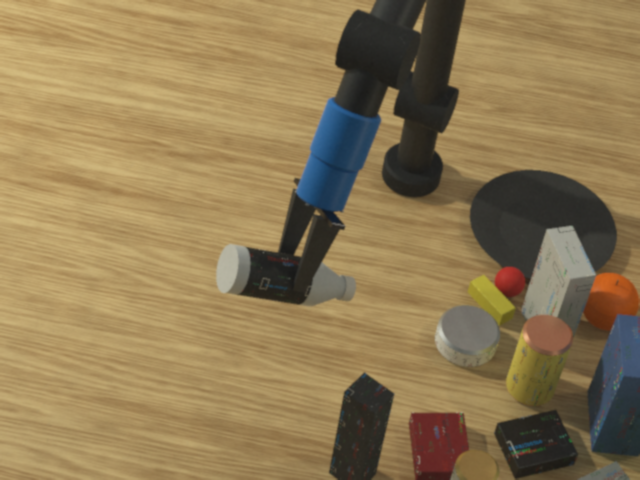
[request] Please verify whether the lens is less than 3 meters from the box seen at x=617, y=392.
A: No
B: Yes
[reply] B
[request] The block seen at x=491, y=299 or the bottle seen at x=277, y=277: which one is farther away from the camera?
A: the block
B: the bottle
[reply] A
[request] I'm trying to figure out if the point at x=374, y=426 or the point at x=199, y=264 is closer to the camera. Which?
A: the point at x=199, y=264
B: the point at x=374, y=426
[reply] B
